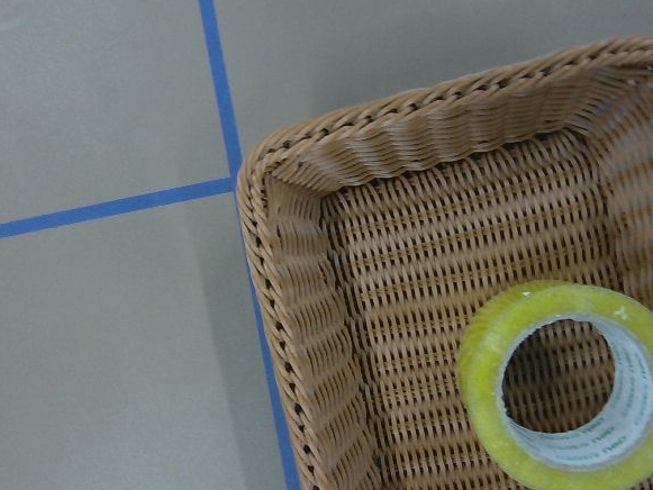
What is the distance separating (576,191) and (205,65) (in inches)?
9.93

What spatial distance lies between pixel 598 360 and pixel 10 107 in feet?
1.398

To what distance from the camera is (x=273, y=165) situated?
28.7 centimetres

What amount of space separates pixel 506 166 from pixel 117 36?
0.274 meters

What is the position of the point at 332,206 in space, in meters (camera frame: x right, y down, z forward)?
(0.004, -0.025, 0.332)

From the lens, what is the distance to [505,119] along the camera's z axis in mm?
296

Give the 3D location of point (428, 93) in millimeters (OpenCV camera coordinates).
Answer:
(53, -78, 269)

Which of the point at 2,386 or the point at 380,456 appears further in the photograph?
the point at 2,386

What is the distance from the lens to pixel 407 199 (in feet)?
1.073

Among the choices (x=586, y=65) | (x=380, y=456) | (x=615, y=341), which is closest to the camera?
(x=586, y=65)

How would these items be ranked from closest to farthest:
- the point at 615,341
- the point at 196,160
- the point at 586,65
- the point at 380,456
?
the point at 586,65 < the point at 615,341 < the point at 380,456 < the point at 196,160

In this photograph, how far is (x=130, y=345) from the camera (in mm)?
360

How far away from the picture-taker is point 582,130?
12.22 inches

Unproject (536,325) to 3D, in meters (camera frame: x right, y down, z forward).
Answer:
(0.111, 0.042, 0.273)

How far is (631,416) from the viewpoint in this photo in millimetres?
289

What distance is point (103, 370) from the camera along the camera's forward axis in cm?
36.2

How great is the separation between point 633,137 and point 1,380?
1.433 feet

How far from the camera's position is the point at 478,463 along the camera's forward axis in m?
0.325

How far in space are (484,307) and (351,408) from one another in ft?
0.335

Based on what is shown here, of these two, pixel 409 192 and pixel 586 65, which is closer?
pixel 586 65

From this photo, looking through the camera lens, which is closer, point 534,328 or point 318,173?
point 534,328

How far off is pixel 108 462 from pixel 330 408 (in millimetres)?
173

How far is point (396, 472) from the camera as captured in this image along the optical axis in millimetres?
330
